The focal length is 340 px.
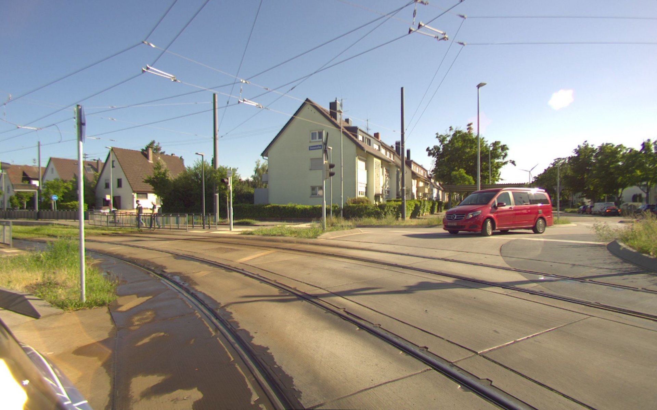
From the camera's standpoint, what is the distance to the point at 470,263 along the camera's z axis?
8019 millimetres

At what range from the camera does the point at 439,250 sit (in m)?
9.82

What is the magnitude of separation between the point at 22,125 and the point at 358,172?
82.3 ft

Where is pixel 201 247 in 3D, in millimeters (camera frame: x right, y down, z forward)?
(-4241, 1472, 11823)

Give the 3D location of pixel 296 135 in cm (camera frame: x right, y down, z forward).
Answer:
(-282, -693, 3556)

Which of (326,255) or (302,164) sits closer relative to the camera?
(326,255)

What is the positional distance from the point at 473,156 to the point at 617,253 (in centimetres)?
3983

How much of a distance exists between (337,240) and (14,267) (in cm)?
911

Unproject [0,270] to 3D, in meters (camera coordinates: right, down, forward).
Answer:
(-6.46, 1.29, 6.84)

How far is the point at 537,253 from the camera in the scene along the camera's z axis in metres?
8.57

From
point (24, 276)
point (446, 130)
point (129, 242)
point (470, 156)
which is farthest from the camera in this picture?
point (446, 130)

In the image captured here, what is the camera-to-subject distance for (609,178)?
56171mm

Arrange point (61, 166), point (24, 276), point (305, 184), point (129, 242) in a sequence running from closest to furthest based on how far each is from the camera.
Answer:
point (24, 276) < point (129, 242) < point (305, 184) < point (61, 166)

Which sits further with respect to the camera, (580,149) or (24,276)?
(580,149)

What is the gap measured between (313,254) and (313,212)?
741 inches

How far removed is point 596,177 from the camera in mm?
57712

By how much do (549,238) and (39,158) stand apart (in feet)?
208

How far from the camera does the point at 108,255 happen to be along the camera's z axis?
1030 centimetres

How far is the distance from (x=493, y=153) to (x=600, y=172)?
94.3ft

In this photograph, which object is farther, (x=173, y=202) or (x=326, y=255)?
(x=173, y=202)

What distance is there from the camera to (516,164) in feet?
151

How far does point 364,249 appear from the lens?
10271 mm

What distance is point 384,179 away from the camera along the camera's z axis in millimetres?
42718
